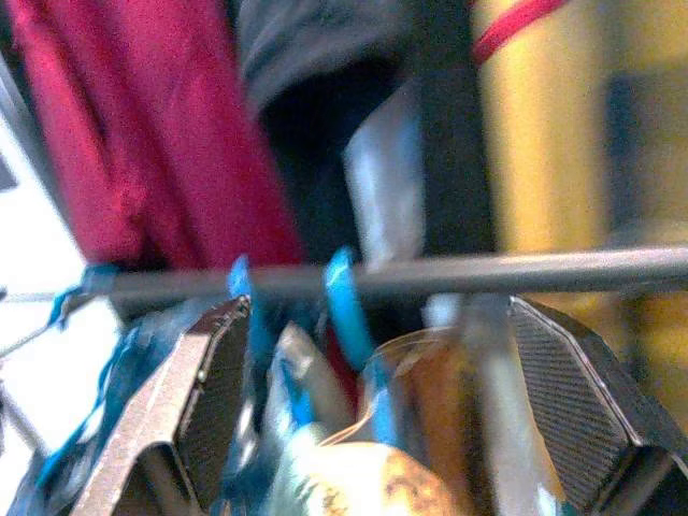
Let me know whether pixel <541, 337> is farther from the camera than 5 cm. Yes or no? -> Yes
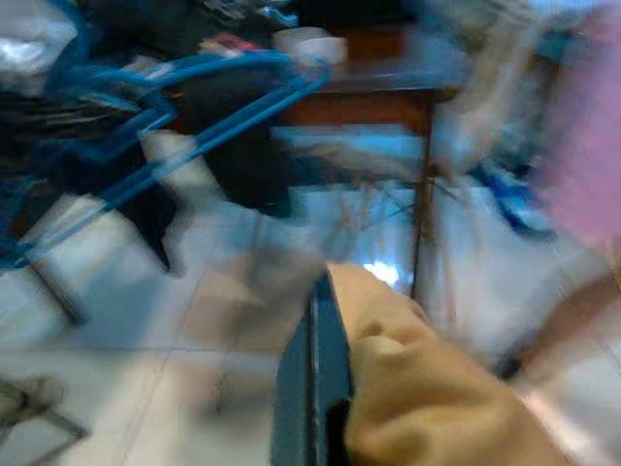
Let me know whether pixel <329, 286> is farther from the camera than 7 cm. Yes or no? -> Yes
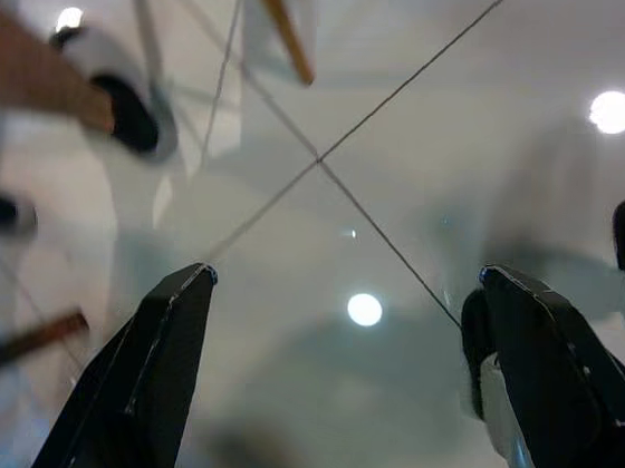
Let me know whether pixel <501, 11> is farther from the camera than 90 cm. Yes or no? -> No
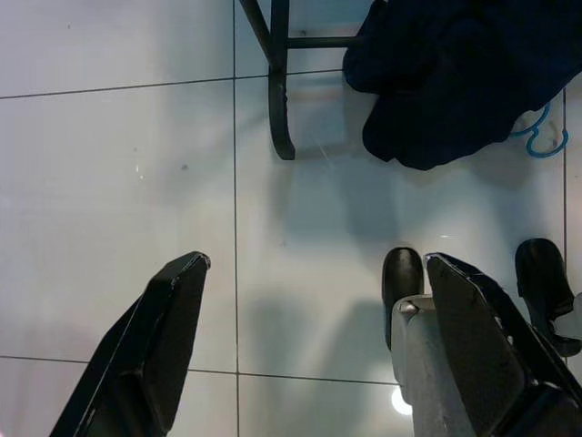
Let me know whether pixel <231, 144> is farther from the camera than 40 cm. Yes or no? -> Yes
